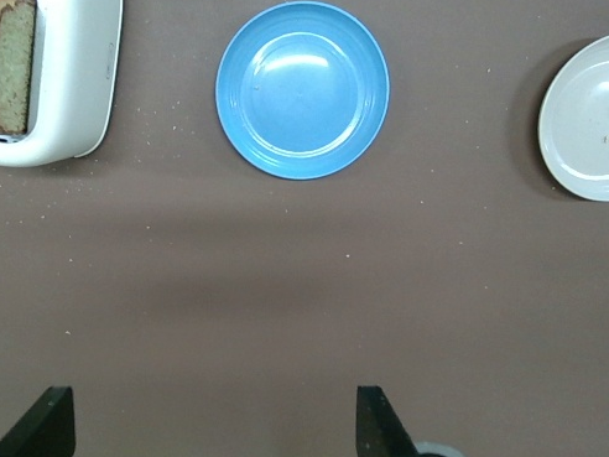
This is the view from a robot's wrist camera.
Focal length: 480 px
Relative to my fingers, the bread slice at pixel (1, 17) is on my left.
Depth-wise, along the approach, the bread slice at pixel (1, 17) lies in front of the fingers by 0.19 meters.
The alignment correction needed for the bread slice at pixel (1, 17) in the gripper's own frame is 0.17 meters to the left and 0.19 meters up.
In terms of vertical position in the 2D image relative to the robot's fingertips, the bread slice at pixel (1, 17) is further up.
